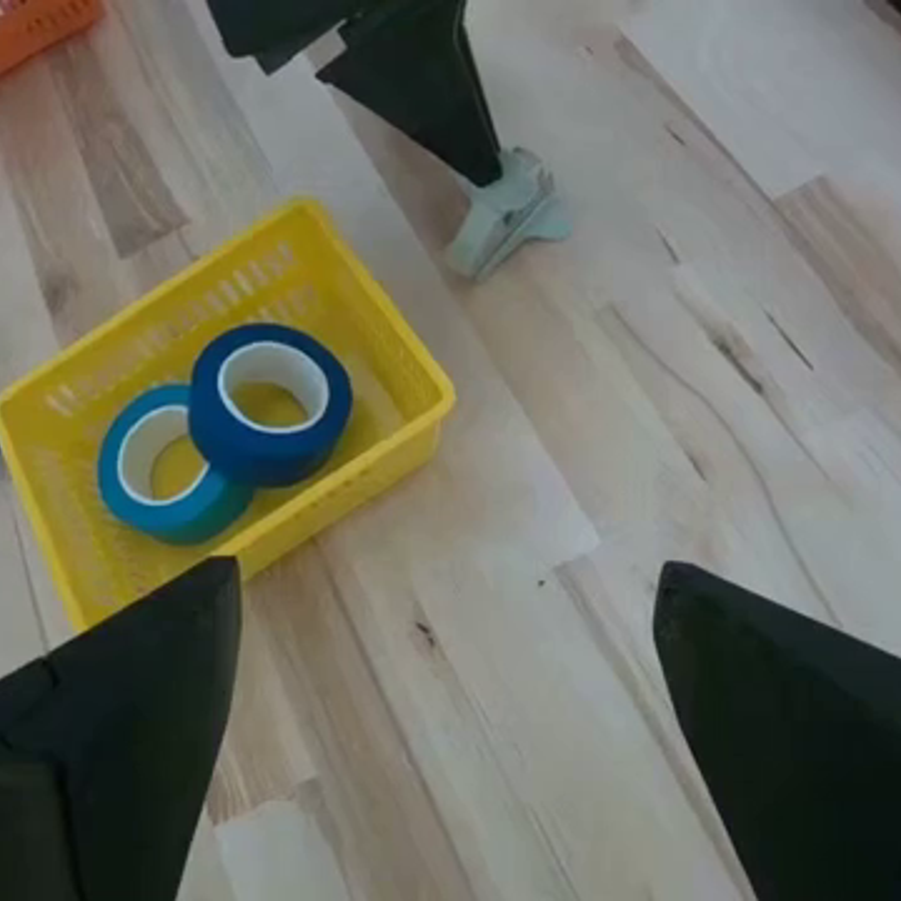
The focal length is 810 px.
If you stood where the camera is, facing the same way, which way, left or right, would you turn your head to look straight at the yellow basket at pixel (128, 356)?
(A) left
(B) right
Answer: (A)
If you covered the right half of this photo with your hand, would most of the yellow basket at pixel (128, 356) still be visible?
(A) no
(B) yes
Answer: (B)
